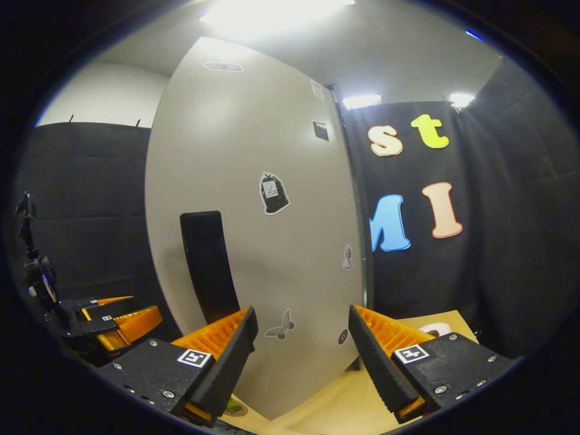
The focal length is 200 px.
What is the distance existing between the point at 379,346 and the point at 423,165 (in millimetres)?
1005

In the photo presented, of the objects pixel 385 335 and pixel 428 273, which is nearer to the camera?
pixel 385 335

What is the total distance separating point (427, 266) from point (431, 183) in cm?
45.6

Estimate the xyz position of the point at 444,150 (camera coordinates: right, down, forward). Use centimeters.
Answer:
(81.1, -41.3, 72.2)

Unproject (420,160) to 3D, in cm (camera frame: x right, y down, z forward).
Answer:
(65.6, -33.7, 78.0)

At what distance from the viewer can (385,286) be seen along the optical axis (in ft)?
2.399

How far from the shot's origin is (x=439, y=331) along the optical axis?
0.329 m

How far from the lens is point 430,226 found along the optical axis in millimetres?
721

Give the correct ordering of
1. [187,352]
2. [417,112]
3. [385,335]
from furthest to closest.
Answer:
[417,112] > [385,335] > [187,352]

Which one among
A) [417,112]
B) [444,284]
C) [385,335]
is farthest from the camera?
[417,112]

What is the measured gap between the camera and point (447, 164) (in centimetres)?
71.1

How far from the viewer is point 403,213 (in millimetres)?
776

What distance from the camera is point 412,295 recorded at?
685mm

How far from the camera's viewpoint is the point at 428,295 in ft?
2.166

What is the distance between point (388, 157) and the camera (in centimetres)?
85.4

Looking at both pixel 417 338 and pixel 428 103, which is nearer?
pixel 417 338

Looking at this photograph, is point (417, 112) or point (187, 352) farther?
point (417, 112)

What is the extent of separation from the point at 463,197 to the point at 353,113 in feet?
2.757

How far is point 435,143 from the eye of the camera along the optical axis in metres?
0.744

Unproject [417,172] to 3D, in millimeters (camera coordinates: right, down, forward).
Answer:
(626, -258, 779)

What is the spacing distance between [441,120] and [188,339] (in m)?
1.341

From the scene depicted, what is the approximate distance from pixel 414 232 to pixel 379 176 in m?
0.356

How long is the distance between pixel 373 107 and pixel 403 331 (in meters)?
1.267
